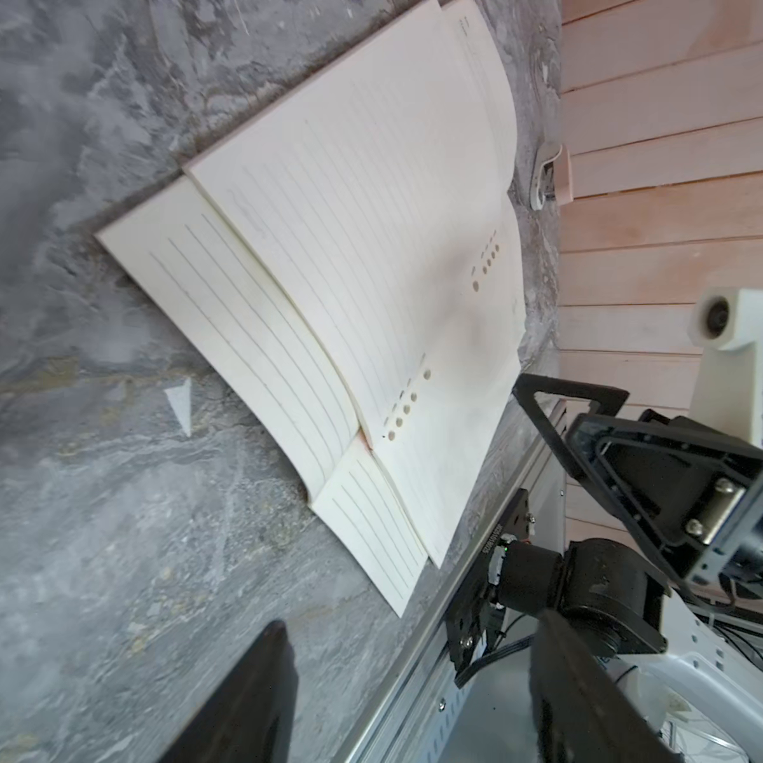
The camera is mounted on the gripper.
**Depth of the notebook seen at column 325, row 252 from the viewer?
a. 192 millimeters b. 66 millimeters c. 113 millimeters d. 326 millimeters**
a. 192 millimeters

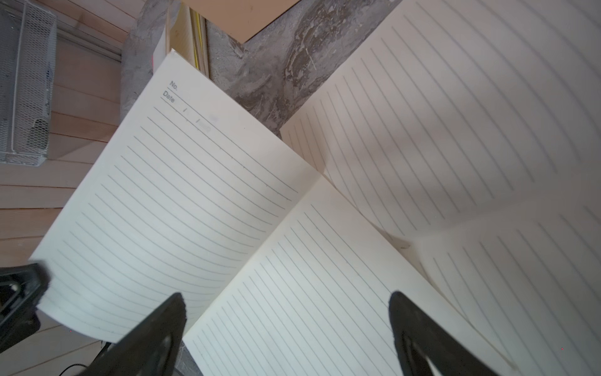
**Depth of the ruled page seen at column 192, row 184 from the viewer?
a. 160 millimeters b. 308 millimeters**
a. 160 millimeters

